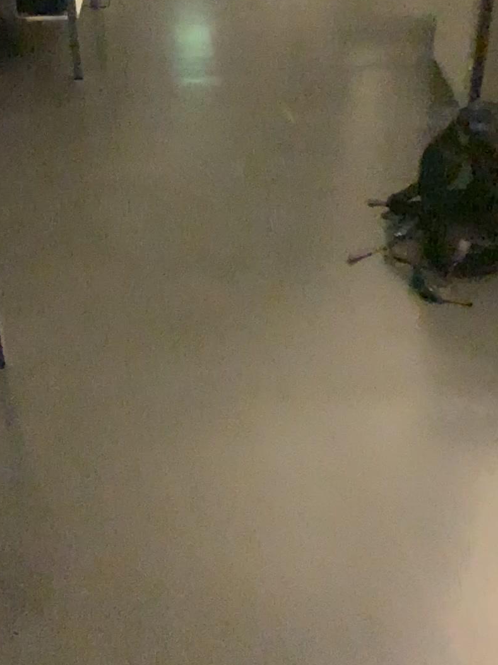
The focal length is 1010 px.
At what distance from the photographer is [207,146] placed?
3051 millimetres

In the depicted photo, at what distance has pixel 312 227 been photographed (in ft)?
8.73

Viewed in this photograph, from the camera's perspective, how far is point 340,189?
111 inches

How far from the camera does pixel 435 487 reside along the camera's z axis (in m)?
1.90

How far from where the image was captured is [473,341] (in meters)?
2.25

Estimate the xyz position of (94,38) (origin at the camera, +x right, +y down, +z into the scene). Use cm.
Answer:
(-59, -112, 378)

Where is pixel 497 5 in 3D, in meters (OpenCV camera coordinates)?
(0.73, -0.97, 2.93)

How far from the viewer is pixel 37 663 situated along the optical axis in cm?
161

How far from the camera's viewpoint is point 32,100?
11.0ft

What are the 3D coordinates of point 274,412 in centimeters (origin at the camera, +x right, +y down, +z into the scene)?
(5, 16, 208)

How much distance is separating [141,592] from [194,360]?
625 mm

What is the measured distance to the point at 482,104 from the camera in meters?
3.12

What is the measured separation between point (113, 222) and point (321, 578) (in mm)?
1284

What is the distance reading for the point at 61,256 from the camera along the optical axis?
2.56 metres

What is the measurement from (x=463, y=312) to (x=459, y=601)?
820 millimetres
